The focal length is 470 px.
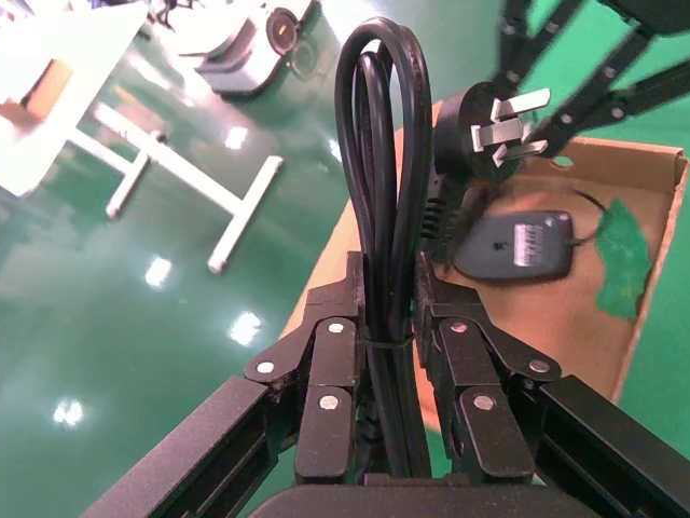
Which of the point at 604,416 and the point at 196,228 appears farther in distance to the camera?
the point at 196,228

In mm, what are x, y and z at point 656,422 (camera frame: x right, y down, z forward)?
(208, 109, 302)

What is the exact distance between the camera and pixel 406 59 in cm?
13.2

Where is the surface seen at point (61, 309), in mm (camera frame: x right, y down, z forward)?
(-1133, 202, 1908)

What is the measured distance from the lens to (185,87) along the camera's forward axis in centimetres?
233.6

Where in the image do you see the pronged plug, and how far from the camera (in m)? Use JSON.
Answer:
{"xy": [491, 123], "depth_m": 0.304}

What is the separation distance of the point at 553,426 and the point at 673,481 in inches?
1.00

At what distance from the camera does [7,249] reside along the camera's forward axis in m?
2.31

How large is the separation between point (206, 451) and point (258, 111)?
197.2cm

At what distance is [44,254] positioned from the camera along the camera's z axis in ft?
7.09

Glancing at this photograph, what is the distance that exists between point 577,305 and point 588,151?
121 millimetres

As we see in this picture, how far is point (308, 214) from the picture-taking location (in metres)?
1.55

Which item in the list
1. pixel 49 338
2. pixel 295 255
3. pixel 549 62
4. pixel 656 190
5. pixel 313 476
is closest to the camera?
pixel 313 476

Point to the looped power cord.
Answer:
(384, 162)

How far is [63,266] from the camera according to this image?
2.05 m

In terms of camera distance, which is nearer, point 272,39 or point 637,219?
point 637,219

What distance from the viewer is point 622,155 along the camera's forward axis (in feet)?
1.12

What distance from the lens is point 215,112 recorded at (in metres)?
2.09

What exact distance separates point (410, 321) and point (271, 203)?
5.042 feet
